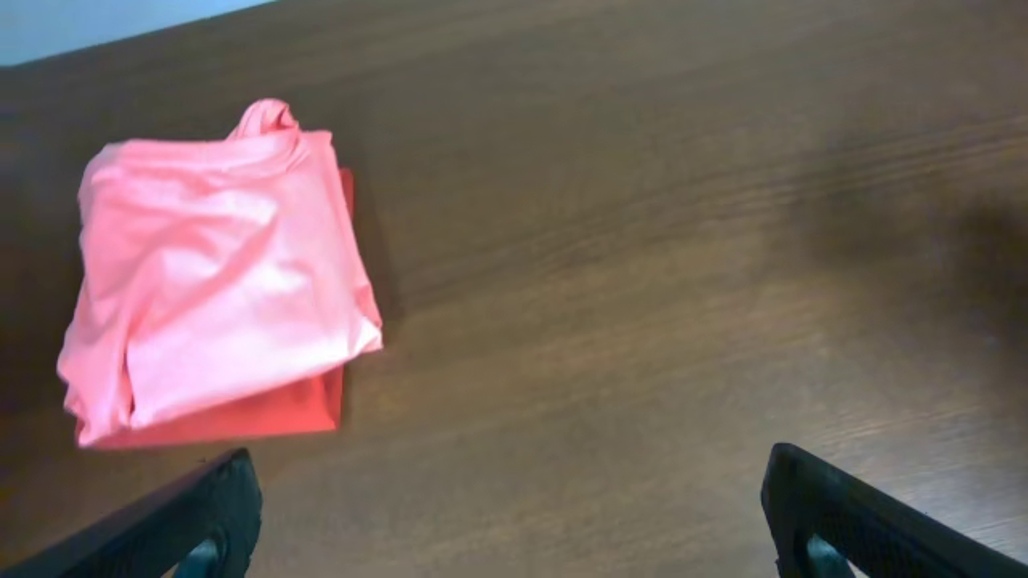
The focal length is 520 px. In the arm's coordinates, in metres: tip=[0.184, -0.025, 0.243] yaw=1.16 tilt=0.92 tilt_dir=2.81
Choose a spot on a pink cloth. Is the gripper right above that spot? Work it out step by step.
Pink cloth: pixel (227, 310)
Where the gripper would land: (554, 525)
Offset right in the image ≈ -0.199 m
Offset up in the image ≈ 0.119 m
Image right, in the arm's axes = (cos(yaw), sin(yaw)) = (cos(1.16), sin(1.16)) = (0.399, 0.917)
Image up, in the arm's axes = (-sin(yaw), cos(yaw)) = (-0.917, 0.399)
Move = offset right · image right + offset up · image up = -0.199 · (0.399, 0.917) + 0.119 · (-0.917, 0.399) = (-0.189, -0.135) m
Target = tip + move = (0.184, -0.025) + (-0.189, -0.135) = (-0.005, -0.160) m
Length of the move = √((-0.189)² + (-0.135)²) = 0.232 m
Lined up (within 0.02 m)? 0.232 ≥ 0.02, so no
